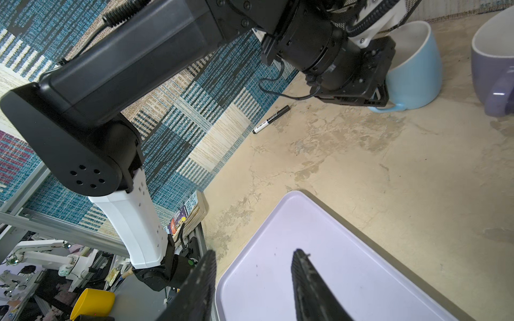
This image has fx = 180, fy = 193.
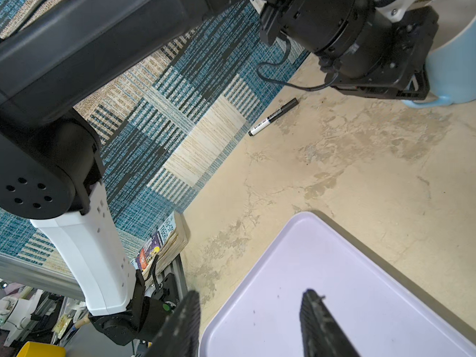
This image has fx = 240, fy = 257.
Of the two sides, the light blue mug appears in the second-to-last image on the right.
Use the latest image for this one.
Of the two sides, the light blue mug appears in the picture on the right.
